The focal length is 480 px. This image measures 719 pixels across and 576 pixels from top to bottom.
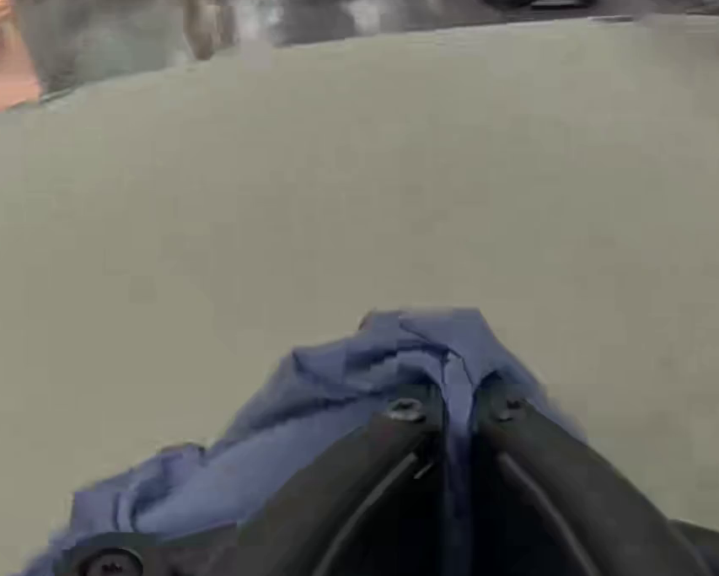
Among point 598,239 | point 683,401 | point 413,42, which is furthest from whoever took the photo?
point 413,42

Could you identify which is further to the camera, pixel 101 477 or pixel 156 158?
pixel 156 158

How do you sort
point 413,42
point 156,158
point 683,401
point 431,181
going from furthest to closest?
point 413,42, point 156,158, point 431,181, point 683,401

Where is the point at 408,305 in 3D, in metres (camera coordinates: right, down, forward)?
(0.041, 0.015, 0.411)

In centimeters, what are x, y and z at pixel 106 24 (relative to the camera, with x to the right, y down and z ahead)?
(-200.6, -180.2, 295.1)

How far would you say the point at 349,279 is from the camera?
0.440 metres

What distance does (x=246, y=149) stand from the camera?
611 mm

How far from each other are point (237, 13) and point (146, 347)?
8.935ft

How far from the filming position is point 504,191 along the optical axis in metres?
0.488

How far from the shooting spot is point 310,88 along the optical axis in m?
0.704

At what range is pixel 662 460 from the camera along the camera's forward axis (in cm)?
28.1

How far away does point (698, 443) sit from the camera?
0.919 ft

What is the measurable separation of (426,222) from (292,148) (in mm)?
228

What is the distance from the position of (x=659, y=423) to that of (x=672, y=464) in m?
0.033

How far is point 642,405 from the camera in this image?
31.1 cm

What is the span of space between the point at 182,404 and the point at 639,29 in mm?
1001

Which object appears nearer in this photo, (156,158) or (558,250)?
(558,250)

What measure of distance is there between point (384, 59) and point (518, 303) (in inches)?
21.79

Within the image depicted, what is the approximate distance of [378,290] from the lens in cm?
42.5

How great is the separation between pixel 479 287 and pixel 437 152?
21.3cm

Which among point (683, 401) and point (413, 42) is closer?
point (683, 401)

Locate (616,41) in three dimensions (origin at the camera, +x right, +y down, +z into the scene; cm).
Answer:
(47.7, -45.0, 72.0)

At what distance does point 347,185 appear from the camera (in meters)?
0.532
